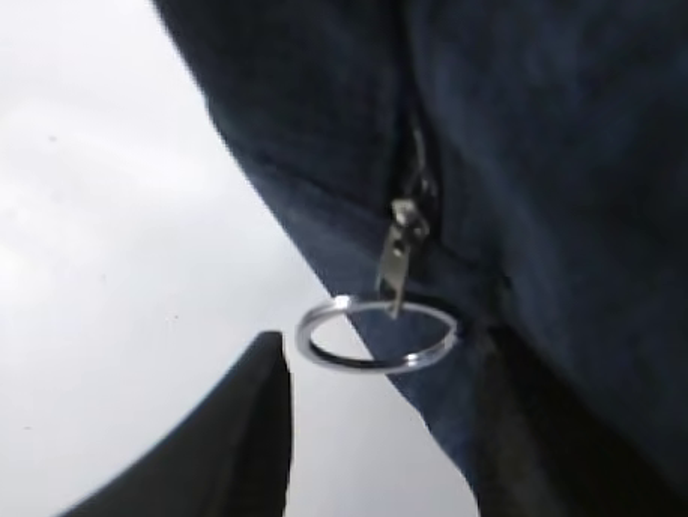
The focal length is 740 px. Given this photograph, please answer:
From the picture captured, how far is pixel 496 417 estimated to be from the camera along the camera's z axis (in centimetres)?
10.7

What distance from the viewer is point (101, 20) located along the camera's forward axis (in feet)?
0.89

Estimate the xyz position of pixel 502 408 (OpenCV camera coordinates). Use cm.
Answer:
(2.2, 2.1, 10.3)

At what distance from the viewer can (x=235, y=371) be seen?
0.347ft

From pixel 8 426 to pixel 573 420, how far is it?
173 millimetres

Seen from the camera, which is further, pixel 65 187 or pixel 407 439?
pixel 65 187

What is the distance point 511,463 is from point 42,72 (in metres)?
0.23

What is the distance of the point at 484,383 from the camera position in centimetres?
11.6

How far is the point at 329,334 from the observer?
20.2 centimetres

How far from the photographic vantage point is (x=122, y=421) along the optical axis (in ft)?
0.67

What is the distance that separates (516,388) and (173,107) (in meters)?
0.18

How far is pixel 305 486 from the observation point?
189mm

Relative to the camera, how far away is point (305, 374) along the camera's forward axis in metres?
0.20

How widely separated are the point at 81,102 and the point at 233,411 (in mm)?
192

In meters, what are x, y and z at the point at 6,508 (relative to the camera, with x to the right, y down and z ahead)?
(-0.087, 0.065, 0.202)

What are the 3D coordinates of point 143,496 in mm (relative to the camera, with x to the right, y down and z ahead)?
(-20, 24, 77)

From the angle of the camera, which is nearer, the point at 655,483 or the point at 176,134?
the point at 655,483

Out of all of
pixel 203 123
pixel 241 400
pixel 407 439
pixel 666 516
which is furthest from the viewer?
pixel 203 123

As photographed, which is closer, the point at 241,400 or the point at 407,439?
the point at 241,400

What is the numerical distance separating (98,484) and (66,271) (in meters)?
0.07

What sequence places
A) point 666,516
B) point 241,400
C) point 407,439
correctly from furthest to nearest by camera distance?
point 407,439
point 241,400
point 666,516

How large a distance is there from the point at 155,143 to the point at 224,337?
0.07 m

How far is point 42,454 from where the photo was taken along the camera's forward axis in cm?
20.6
